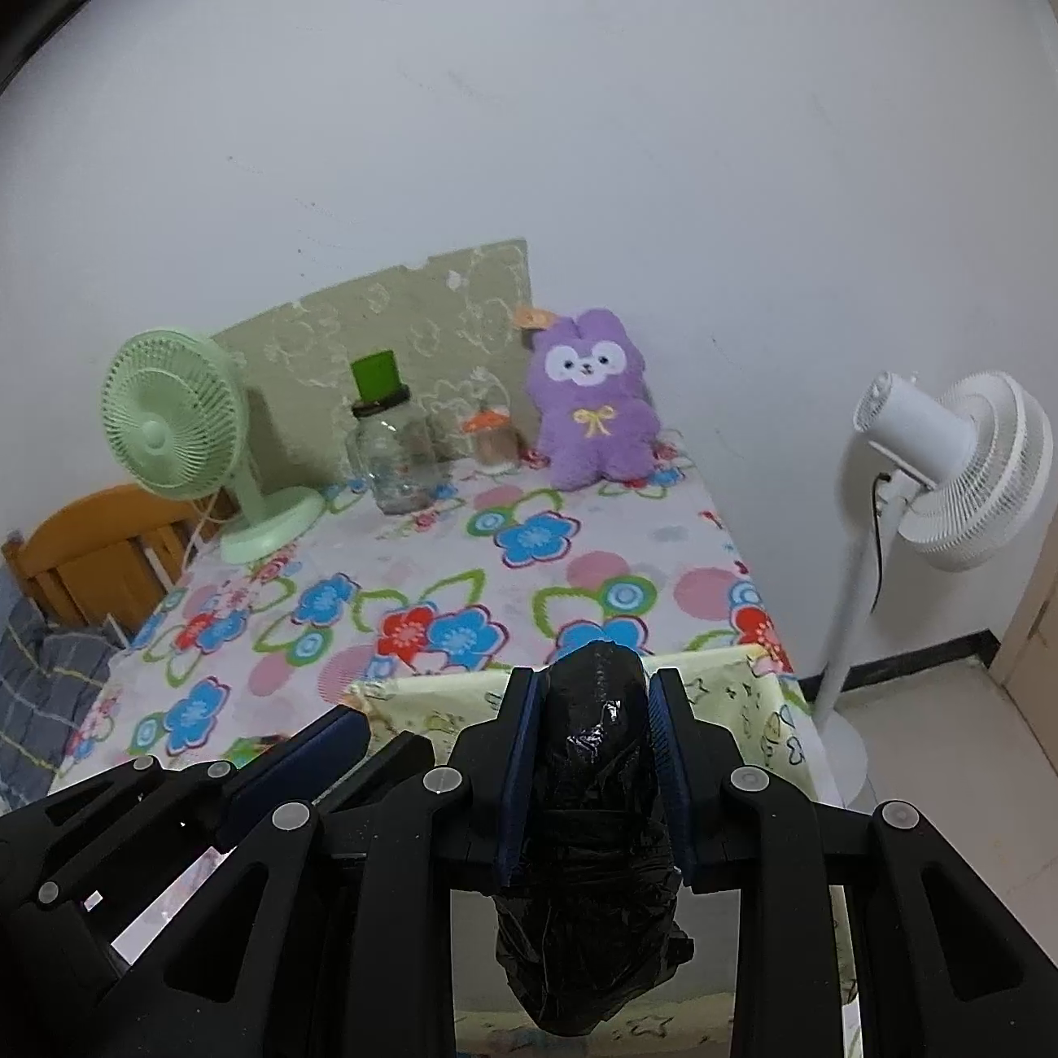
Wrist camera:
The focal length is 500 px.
**From the camera's view, which way should the purple plush rabbit be slid if it is meant to get closer to the pale green desk fan located at x=174, y=405 sideways: left or right?**
Left

**Shove the purple plush rabbit toward the pale green desk fan located at x=174, y=405: does it go left or right in this picture?**
Left

